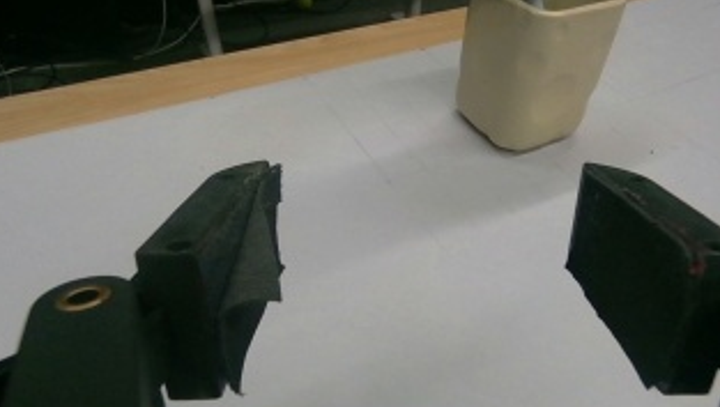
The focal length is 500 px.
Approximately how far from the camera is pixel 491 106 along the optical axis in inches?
13.87

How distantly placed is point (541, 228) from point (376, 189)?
0.112 meters

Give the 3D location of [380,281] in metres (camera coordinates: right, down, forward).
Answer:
(0.012, 0.045, 0.283)

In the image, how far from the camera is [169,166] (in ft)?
1.160

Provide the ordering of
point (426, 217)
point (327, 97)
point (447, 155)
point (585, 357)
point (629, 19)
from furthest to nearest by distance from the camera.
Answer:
1. point (629, 19)
2. point (327, 97)
3. point (447, 155)
4. point (426, 217)
5. point (585, 357)

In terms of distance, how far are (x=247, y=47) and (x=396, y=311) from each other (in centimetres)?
174.0

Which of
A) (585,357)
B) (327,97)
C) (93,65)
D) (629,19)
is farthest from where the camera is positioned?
(93,65)

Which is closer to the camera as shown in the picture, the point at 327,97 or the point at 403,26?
the point at 327,97

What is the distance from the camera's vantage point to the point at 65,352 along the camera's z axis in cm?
6.4

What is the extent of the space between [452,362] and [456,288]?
0.047 metres

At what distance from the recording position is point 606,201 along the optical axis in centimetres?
9.4

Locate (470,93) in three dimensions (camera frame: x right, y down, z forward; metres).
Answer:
(0.083, -0.082, 0.370)

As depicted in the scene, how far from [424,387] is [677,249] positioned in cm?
18.4

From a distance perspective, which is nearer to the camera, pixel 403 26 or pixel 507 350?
pixel 507 350

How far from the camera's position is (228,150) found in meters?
0.367

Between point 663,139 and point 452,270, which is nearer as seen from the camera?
point 452,270

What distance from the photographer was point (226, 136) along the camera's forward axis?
0.378 meters

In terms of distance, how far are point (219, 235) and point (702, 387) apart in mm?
85

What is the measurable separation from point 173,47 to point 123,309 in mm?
1893

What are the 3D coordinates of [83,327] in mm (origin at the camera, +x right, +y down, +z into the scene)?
(-36, 17, 68)

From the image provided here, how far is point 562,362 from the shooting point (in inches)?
9.66

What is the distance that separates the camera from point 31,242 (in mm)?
305

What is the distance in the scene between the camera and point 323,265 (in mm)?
292
